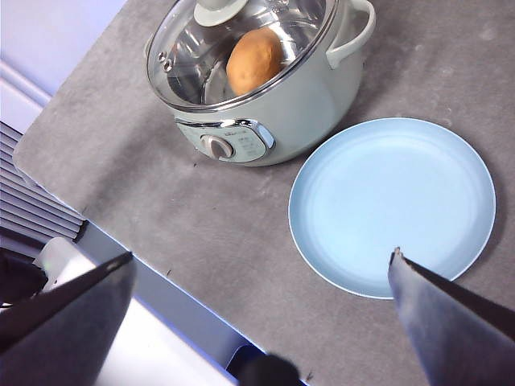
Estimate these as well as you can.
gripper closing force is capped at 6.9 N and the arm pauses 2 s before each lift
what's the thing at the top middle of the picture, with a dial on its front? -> an electric cooking pot
I want to know how far the plate located at (392, 204) is from the camera. (Unit: inches) Return JSON. -> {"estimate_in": 15.1}
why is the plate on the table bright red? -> it isn't red, it's light blue
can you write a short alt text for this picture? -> a gripper reaches over a grey surface with a cooking pot and an empty plate on it.
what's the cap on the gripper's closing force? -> 6.9 N
If you want to line up with the plate located at (392, 204), is it a left or a right move? Return JSON. -> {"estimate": "right"}
